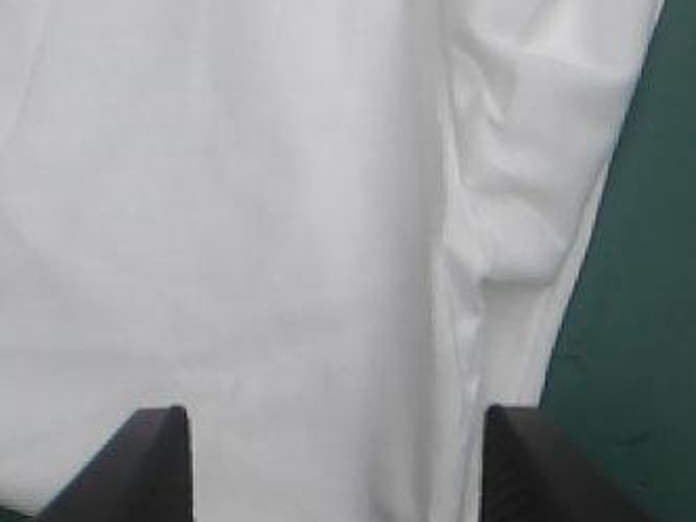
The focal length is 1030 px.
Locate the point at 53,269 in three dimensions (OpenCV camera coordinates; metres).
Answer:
(-0.081, 0.002, 0.283)

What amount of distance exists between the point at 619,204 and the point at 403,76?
6.4 cm

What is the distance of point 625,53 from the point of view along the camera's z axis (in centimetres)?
24.8

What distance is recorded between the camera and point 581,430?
0.250 meters

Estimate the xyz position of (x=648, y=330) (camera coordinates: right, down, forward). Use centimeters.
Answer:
(7.1, 1.6, 25.0)

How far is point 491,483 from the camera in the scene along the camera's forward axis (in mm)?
115

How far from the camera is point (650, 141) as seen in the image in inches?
10.15

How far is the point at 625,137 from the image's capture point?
0.850ft

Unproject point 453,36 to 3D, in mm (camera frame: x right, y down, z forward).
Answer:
(25, -54, 248)

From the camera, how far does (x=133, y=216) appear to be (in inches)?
11.06

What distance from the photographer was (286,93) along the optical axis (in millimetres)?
278

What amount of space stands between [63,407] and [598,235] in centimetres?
14.5

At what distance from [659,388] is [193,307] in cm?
11.7

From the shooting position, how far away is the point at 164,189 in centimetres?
28.1

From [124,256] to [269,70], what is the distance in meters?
0.064

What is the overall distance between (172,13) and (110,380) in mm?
104

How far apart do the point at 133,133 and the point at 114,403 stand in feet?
0.243

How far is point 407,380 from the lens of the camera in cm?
25.7
